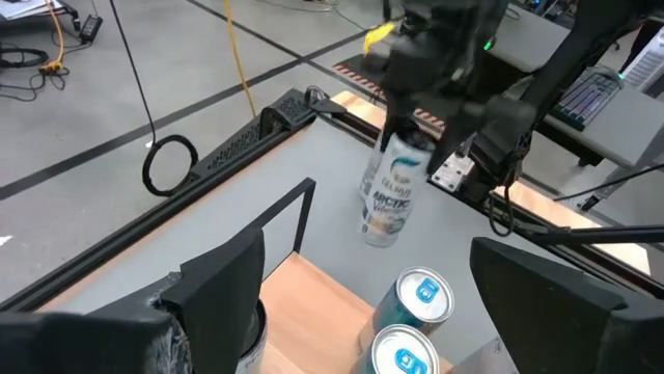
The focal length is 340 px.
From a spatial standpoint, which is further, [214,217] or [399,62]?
[214,217]

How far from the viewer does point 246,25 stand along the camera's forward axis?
2.977 m

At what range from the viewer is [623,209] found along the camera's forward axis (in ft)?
7.326

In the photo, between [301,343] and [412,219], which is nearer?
[301,343]

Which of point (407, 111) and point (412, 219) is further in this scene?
point (412, 219)

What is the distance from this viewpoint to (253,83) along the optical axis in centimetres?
235.6

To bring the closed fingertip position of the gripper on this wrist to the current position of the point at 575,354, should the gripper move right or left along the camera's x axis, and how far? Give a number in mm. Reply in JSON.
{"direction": "right", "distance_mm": 37}

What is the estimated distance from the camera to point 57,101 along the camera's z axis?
181.5 cm

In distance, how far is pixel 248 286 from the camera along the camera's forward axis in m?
0.092

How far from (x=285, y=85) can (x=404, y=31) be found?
2.242m

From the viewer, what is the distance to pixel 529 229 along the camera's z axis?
61.7 cm

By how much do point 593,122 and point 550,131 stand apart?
0.436 ft

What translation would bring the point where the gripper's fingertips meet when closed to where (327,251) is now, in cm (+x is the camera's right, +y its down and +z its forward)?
(-2.1, 7.3, 39.5)

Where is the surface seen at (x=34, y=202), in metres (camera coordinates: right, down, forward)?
(-1.239, 0.049, 1.372)

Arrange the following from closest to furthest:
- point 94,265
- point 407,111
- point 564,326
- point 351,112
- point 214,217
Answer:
point 564,326 < point 407,111 < point 94,265 < point 214,217 < point 351,112

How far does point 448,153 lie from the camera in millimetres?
349

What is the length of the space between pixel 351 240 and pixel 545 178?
89.33 inches

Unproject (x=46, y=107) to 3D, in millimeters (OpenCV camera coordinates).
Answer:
(-1532, -438, 1764)

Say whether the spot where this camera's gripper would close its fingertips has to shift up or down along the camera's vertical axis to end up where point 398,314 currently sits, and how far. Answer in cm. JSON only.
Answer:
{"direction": "down", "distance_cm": 8.8}

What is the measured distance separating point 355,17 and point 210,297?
4.101 metres

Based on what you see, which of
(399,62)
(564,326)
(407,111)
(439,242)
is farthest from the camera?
(439,242)

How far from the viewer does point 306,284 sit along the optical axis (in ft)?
1.351

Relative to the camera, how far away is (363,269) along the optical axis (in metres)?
0.497

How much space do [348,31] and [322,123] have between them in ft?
9.882

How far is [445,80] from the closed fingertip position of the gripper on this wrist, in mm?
228

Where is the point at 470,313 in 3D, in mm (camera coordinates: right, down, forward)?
(197, 178, 484)

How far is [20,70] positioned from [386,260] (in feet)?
8.143
